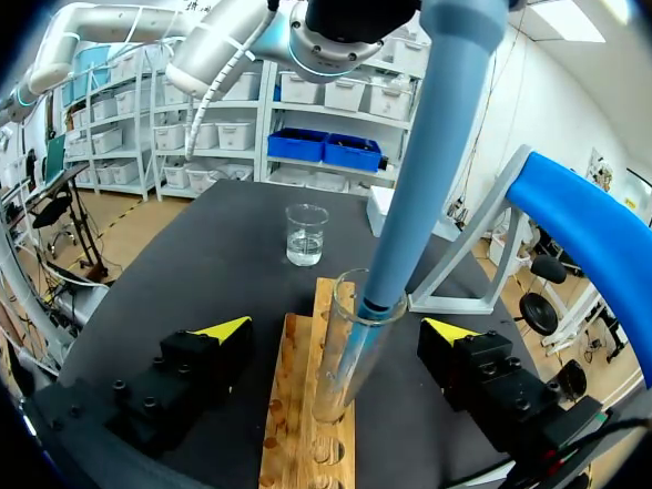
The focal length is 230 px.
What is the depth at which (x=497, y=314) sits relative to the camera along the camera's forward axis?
319 mm

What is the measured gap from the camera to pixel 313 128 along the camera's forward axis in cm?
204.3

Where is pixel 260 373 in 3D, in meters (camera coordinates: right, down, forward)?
(-0.074, 0.142, 0.223)

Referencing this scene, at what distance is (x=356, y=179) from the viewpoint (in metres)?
2.08

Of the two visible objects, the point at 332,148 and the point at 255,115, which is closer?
the point at 332,148

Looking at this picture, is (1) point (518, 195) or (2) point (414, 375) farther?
(2) point (414, 375)

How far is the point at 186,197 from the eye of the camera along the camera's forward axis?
6.752 ft

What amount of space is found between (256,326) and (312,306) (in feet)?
0.27

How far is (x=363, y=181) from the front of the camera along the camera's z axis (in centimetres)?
209.7

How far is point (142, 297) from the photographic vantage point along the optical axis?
0.26m

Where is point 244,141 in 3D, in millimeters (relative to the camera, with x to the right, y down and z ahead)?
(-661, -817, 1664)

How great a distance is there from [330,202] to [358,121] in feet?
5.78

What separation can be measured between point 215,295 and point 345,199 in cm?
42.7

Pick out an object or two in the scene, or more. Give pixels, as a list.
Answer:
- beaker [306, 233]
- wooden rack [306, 451]
- test tube [336, 380]

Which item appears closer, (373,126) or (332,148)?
(332,148)

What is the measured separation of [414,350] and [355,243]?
24.1 cm

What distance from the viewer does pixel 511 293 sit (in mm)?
1506

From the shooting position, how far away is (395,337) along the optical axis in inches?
11.13
